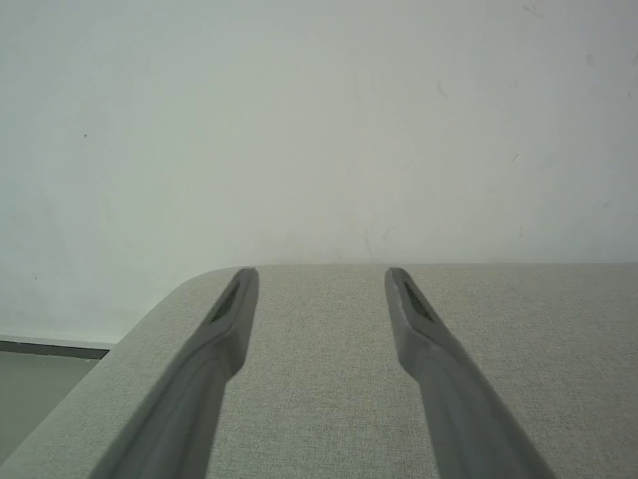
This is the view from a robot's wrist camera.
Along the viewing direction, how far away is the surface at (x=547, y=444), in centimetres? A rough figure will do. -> ~20cm
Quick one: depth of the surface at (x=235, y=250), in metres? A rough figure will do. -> ~0.64m
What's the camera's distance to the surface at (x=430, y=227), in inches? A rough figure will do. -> ~22in
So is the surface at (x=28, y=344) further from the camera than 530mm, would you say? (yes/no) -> yes
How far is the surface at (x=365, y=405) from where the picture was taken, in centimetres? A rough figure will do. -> ~25cm
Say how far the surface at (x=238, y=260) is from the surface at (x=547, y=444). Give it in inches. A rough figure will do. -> ~22in
